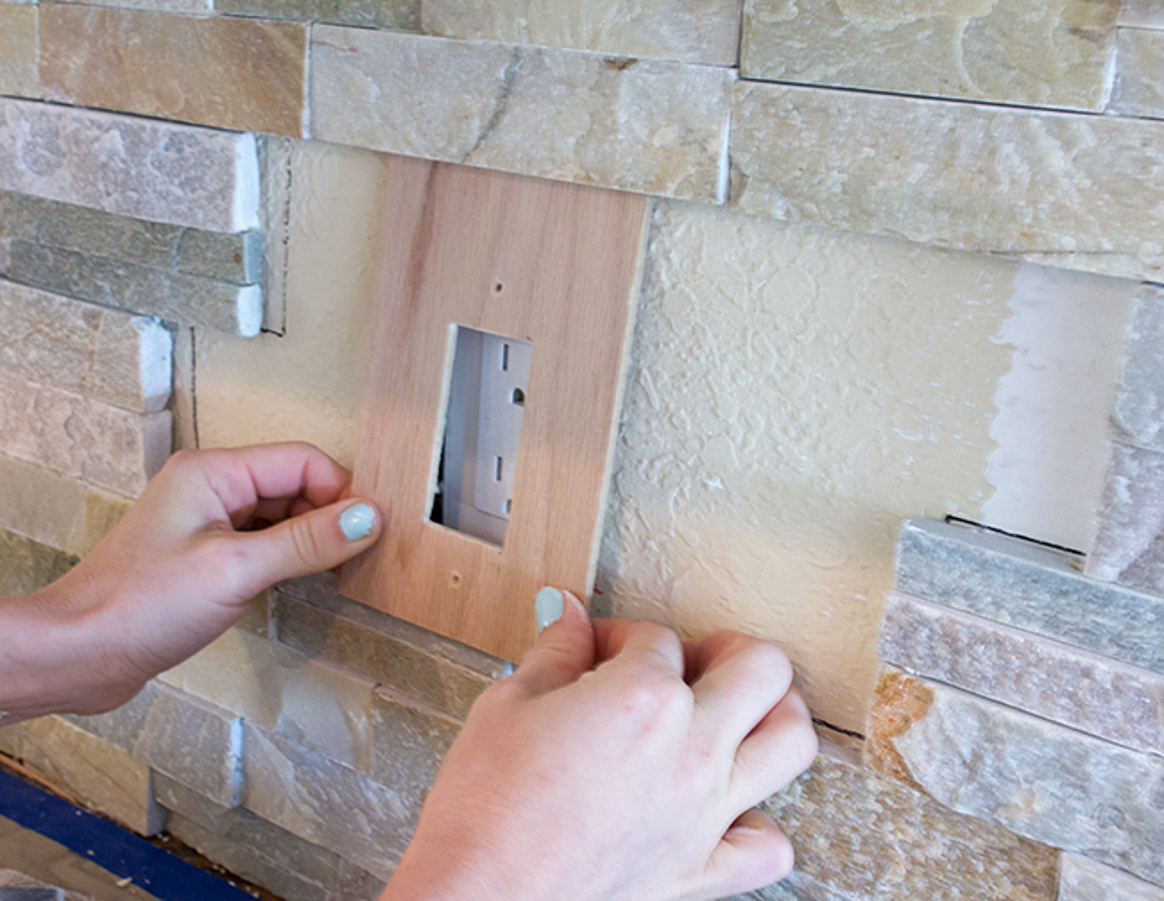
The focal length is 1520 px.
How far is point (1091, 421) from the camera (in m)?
0.424
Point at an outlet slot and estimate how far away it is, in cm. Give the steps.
Position in the image: (482, 434)
Opposite edges: (471, 534), (493, 335)
Apparent size = √((493 − 471)² + (534 − 335)²) = 200 px
Actual size ≈ 6.8 cm
Distance from the camera = focal length × actual size ÷ apparent size = 1520 × 6.8 ÷ 200 = 51.7 cm
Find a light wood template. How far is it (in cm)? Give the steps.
Position in the image: (568, 398)
Opposite edges: (464, 642), (522, 180)
Apparent size = √((522 − 464)² + (642 − 180)²) = 466 px
Actual size ≈ 15.2 cm
Distance from the camera = focal length × actual size ÷ apparent size = 1520 × 15.2 ÷ 466 = 49.6 cm
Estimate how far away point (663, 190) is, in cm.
45.4
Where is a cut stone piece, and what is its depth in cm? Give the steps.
Position in the image: (525, 111)
Opposite edges: (314, 79), (726, 140)
Apparent size = √((726 − 314)² + (140 − 79)²) = 416 px
Actual size ≈ 12.7 cm
Distance from the camera = focal length × actual size ÷ apparent size = 1520 × 12.7 ÷ 416 = 46.4 cm
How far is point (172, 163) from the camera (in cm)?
54.1
